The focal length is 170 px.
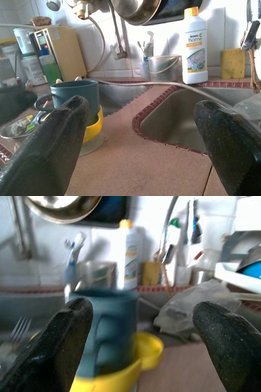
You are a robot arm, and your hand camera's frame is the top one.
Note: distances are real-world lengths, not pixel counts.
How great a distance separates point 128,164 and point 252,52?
44.0cm

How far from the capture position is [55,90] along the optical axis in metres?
0.265

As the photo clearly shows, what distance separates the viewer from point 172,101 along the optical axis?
1.718ft

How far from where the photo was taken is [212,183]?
191 millimetres

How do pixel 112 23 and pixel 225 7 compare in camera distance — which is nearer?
pixel 225 7

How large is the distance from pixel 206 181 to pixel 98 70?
31.50 inches

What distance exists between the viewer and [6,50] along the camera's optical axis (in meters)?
0.980

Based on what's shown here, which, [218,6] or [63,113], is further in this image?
[218,6]

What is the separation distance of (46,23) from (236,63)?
0.959 metres

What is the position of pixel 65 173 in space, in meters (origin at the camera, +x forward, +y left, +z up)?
(0.068, 0.027, -0.032)

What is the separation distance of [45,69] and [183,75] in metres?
0.582

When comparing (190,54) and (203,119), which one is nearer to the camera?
(203,119)

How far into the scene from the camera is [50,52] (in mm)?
789

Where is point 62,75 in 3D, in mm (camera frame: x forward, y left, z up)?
(802, 331, 100)

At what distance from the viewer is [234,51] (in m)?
0.484

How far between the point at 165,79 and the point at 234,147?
509 mm

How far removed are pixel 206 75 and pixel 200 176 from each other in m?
0.386

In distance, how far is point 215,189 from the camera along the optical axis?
18.3cm

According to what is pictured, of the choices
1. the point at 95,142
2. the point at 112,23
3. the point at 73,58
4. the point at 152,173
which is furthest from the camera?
the point at 73,58

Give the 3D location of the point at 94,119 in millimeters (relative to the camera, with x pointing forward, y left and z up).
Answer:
(289, 62, -41)

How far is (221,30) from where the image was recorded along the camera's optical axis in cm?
51.0

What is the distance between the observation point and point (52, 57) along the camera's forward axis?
729mm

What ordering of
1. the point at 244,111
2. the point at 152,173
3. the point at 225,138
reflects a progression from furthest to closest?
1. the point at 244,111
2. the point at 152,173
3. the point at 225,138
